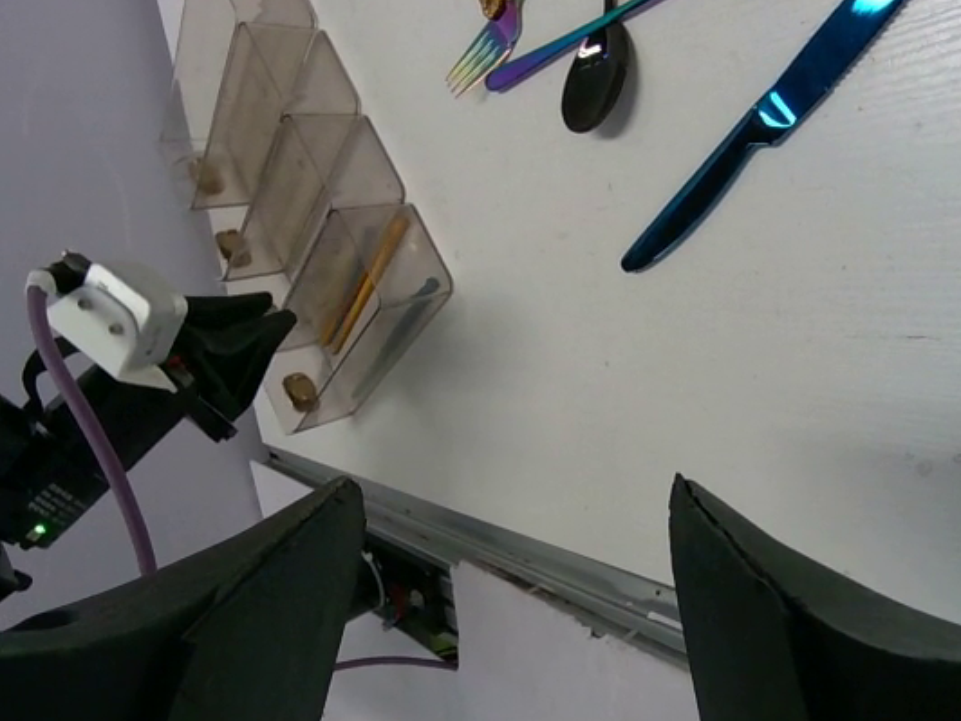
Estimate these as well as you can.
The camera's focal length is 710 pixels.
Left or right: which way must the jaws travel to line up with the iridescent spoon seen at <506, 74>?

Left

How far must I push the gripper forward so the fingertips line up with the iridescent spoon seen at <506, 74>?

32.5 cm

